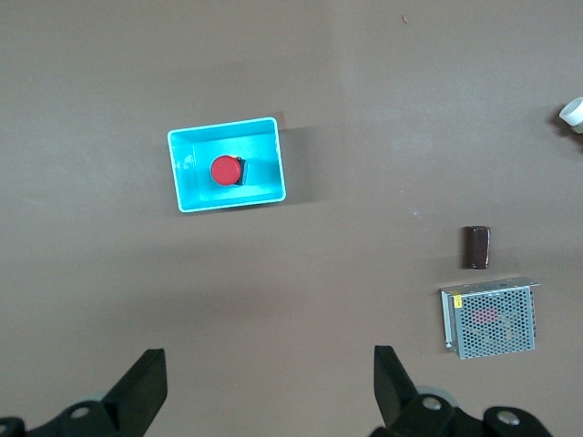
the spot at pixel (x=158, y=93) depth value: 0.519 m
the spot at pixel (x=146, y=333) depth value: 0.564 m
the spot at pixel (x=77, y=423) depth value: 0.098 m
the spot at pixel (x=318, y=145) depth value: 0.522 m
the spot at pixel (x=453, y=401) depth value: 0.562 m
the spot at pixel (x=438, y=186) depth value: 0.523 m
